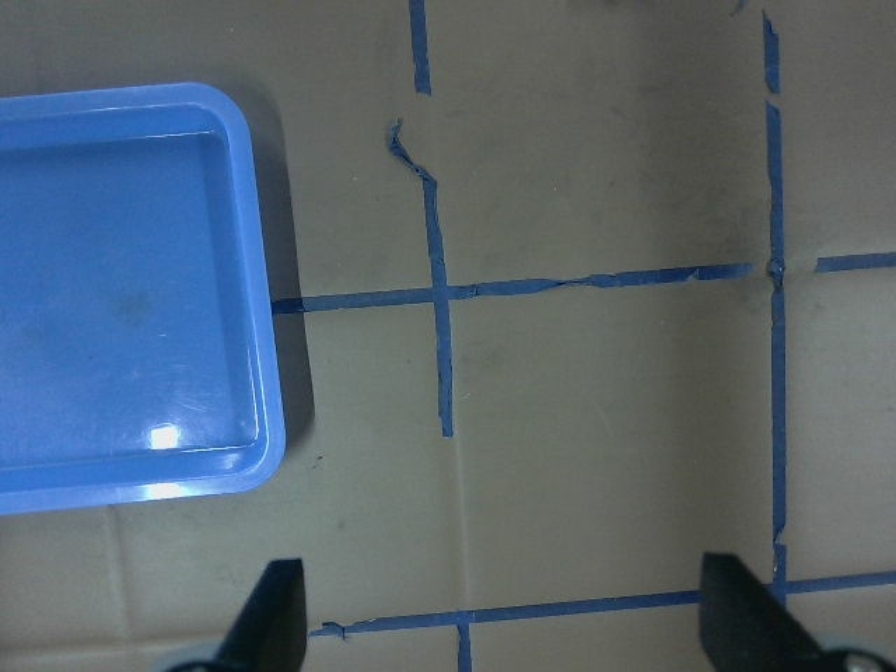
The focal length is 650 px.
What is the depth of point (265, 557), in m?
0.467
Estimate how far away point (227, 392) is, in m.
0.450
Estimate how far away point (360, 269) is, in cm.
44.5
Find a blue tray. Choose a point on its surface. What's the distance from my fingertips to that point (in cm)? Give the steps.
Where the fingertips would meet: at (499, 572), depth ≈ 16.0 cm
Blue tray: at (142, 384), depth ≈ 44.7 cm
Ahead = object depth − fingertip depth = 44.7 − 16.0 = 28.7 cm
Right of the fingertips ≈ -22.4 cm
Down from the fingertips ≈ -2.6 cm
Total distance = √(ahead² + right² + down²) = √(28.7² + (-22.4)² + (-2.6)²) = 36.5 cm
